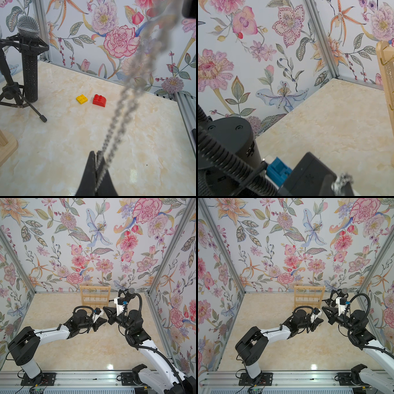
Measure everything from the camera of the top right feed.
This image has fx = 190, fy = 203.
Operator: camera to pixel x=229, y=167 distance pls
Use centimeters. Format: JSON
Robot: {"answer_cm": 13.3}
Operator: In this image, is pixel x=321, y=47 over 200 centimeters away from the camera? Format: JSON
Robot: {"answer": false}
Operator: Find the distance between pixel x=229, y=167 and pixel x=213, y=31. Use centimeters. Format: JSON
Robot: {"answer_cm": 67.8}
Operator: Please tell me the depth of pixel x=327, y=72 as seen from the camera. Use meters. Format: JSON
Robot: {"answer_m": 0.977}
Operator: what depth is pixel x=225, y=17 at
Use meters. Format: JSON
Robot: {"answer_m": 0.721}
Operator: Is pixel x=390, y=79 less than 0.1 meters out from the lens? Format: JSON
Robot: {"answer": false}
